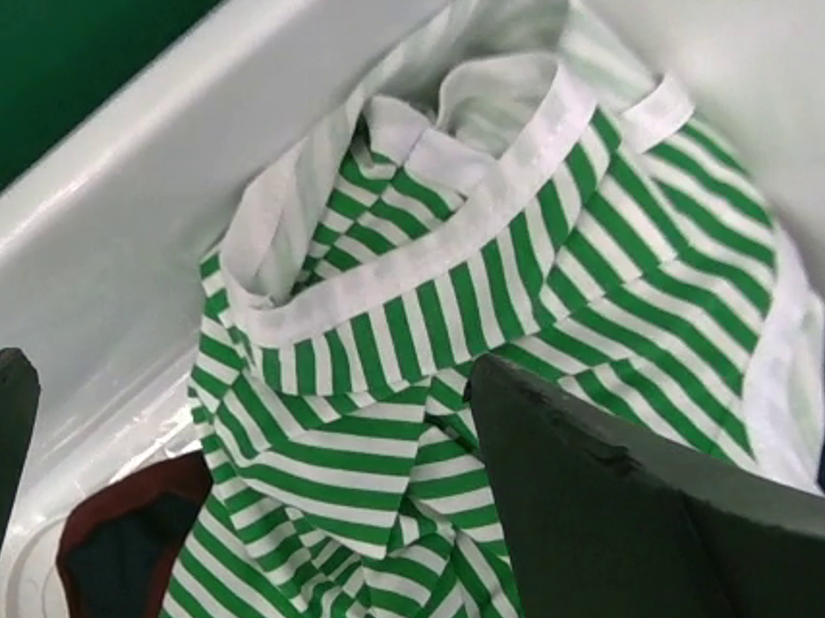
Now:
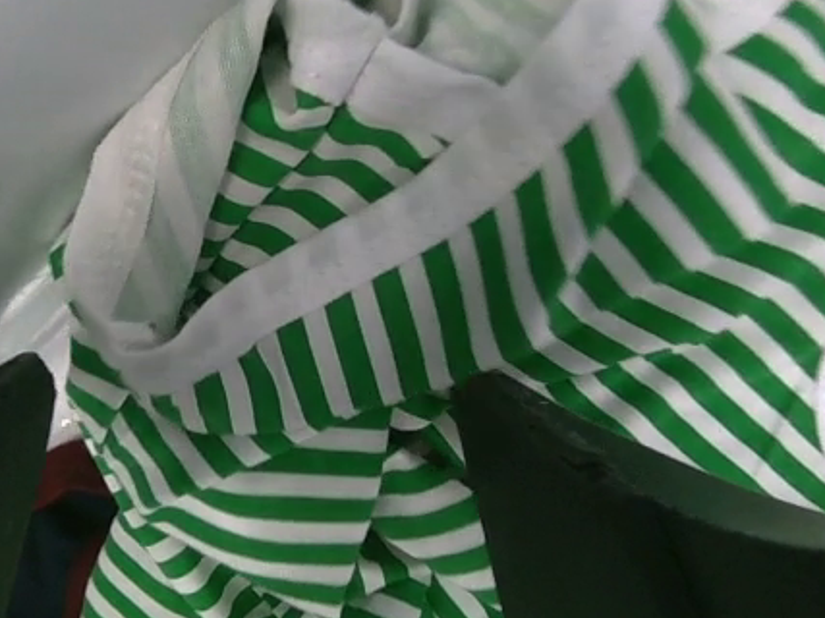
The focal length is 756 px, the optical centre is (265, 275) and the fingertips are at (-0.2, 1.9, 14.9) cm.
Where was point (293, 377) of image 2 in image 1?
[360, 354]
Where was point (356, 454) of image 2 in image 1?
[400, 423]
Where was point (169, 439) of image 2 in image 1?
[266, 402]
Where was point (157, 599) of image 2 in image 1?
[232, 570]
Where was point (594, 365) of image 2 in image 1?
[574, 366]
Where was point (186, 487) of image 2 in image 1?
[277, 438]
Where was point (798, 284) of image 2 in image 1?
[713, 316]
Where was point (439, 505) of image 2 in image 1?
[459, 471]
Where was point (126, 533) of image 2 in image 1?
[212, 515]
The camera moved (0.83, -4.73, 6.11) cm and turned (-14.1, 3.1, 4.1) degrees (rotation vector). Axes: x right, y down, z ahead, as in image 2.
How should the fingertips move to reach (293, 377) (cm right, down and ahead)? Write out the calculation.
In image 1: (360, 354)
Lens distortion: small
Without the rotation = (360, 354) rotated by (14.1, -3.1, -4.1) degrees = (318, 162)
Disparity in y = 162 - 377 = -215 px
Pixels from centre = 162 - 275 = -113 px
Depth = (focal length × move down - pixels from centre × move ahead) / disparity = (756 × (-4.73) - (-113) × 6.11) / (-215) = (-3575.88 - (-690.43)) / (-215) = -2885.45 / (-215) = 13.4 cm
Right of the camera = (x - centre x) × depth / focal length = (293 - 265) × 13.4 / 756 = 0.5 cm
Down from the camera = (y - centre y) × depth / focal length = (377 - 275) × 13.4 / 756 = 1.8 cm
Offset = (right, down, depth) - fingertips = (0.5, 1.8, 13.4) - (-0.2, 1.9, 14.9) = (0.7, -0.1, -1.5) cm
Between the fingers? maybe
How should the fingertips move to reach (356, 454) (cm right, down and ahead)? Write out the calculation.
In image 1: (400, 423)
Lens distortion: small
Without the rotation = (400, 423) rotated by (14.1, -3.1, -4.1) degrees = (360, 226)
Disparity in y = 226 - 454 = -228 px
Pixels from centre = 226 - 275 = -49 px
Depth = (focal length × move down - pixels from centre × move ahead) / disparity = (756 × (-4.73) - (-49) × 6.11) / (-228) = (-3575.88 - (-299.39)) / (-228) = -3276.49 / (-228) = 14.4 cm
Right of the camera = (x - centre x) × depth / focal length = (356 - 265) × 14.4 / 756 = 1.7 cm
Down from the camera = (y - centre y) × depth / focal length = (454 - 275) × 14.4 / 756 = 3.4 cm
Offset = (right, down, depth) - fingertips = (1.7, 3.4, 14.4) - (-0.2, 1.9, 14.9) = (1.9, 1.5, -0.5) cm
Between the fingers? yes
